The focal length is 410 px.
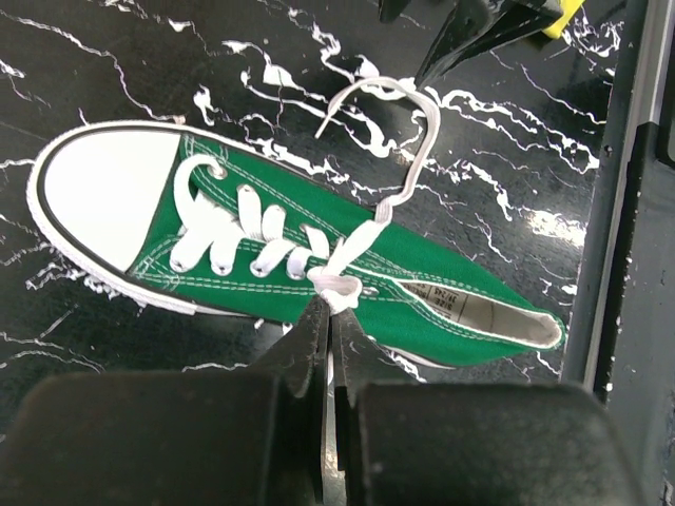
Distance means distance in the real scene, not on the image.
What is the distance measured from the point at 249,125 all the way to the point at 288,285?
0.107 meters

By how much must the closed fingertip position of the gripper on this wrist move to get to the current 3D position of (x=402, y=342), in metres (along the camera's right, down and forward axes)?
(0.034, 0.024, 0.060)

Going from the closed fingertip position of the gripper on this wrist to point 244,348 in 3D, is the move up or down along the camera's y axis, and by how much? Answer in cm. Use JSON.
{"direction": "down", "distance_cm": 3.2}

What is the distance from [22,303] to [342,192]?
0.180 m

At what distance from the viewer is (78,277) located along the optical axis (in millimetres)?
210

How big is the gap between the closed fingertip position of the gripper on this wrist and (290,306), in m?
0.056

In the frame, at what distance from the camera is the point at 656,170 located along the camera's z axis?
0.341m

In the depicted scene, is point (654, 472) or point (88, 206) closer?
point (88, 206)

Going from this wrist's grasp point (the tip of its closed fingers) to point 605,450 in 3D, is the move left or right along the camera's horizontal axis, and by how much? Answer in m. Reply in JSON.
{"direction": "right", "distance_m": 0.023}

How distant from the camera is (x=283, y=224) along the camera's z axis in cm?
18.7

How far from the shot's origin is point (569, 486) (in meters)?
0.030

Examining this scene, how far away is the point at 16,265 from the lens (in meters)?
0.203

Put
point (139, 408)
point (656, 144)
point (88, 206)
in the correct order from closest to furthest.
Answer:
point (139, 408), point (88, 206), point (656, 144)

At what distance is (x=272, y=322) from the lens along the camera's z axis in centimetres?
23.7

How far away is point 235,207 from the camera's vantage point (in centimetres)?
19.0

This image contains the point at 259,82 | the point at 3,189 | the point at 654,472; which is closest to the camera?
the point at 3,189

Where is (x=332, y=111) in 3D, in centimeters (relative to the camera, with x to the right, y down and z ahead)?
(-0.4, -9.1, 25.8)

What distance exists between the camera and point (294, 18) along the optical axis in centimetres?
26.0

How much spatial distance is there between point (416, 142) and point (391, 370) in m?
0.222

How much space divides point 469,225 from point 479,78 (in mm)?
110

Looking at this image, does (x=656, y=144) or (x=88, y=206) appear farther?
(x=656, y=144)

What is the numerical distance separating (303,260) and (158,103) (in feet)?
0.437

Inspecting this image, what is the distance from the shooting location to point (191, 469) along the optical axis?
30 mm

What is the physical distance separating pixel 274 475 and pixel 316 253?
138mm

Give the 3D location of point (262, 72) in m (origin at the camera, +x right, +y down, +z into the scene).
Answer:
(-0.047, -0.113, 0.250)

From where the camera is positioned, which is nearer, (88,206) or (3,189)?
(88,206)

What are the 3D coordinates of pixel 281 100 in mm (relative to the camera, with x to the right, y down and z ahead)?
(-36, -96, 252)
